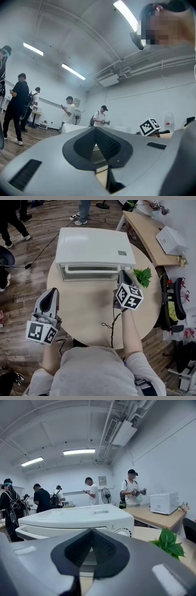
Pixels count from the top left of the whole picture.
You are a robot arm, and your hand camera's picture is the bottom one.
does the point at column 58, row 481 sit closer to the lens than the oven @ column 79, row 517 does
No

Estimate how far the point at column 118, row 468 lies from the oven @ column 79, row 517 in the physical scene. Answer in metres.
3.609 metres

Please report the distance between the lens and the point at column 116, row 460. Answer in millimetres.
3196 millimetres

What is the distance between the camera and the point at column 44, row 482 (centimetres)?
311.8 centimetres

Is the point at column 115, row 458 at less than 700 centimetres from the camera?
Yes

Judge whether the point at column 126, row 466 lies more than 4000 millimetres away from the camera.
No

